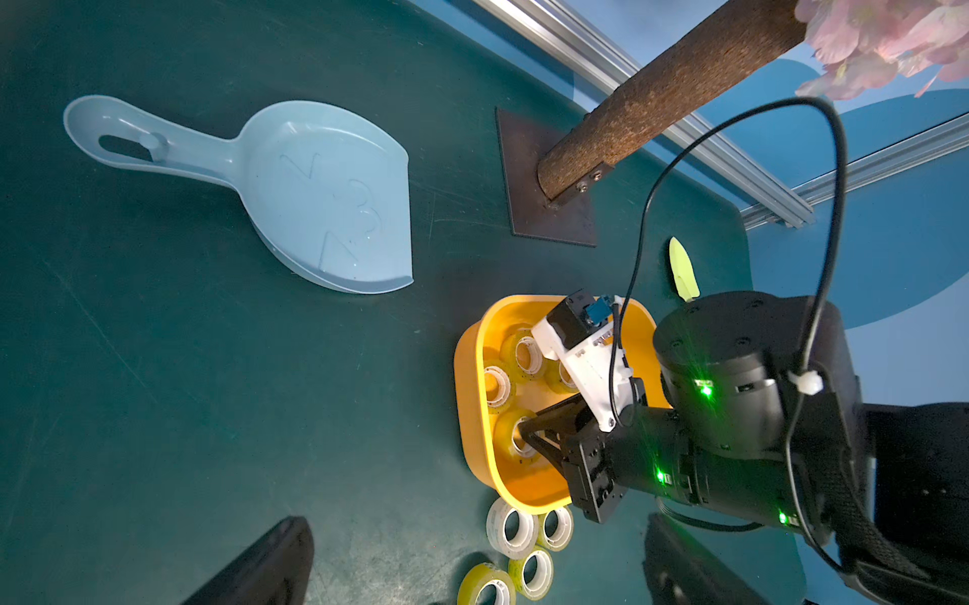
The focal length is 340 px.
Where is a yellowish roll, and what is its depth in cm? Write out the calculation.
Pixel: (520, 354)
Edge pixels: (510, 334), (533, 379)
Apparent span = √((533 − 510)² + (379 − 334)²) = 51 px
True span ≈ 4.7 cm
Depth = focal length × true span / apparent span = 340 × 4.7 / 51 = 31.3 cm
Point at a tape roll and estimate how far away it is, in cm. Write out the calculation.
Pixel: (486, 576)
Edge pixels: (461, 584), (512, 584)
Apparent span = 512 − 461 = 51 px
True span ≈ 4.3 cm
Depth = focal length × true span / apparent span = 340 × 4.3 / 51 = 28.7 cm
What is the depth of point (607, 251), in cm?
45.7
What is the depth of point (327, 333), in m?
0.259
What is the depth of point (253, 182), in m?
0.238
